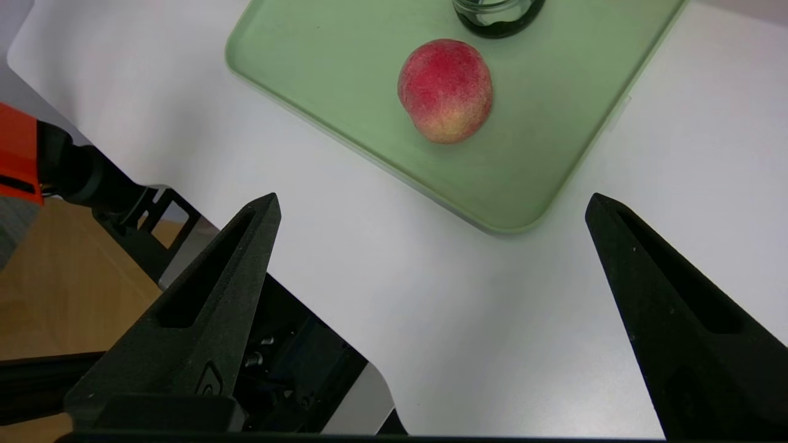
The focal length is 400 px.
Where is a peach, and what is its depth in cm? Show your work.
Pixel: (445, 90)
Edge pixels: (421, 46), (473, 134)
Apparent size = √((473 - 421)² + (134 - 46)²) = 102 px
True size ≈ 7.4 cm
Depth = focal length × true size / apparent size = 400 × 7.4 / 102 = 29.0 cm
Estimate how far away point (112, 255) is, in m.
1.548
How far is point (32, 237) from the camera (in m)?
1.751
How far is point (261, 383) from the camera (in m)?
0.473
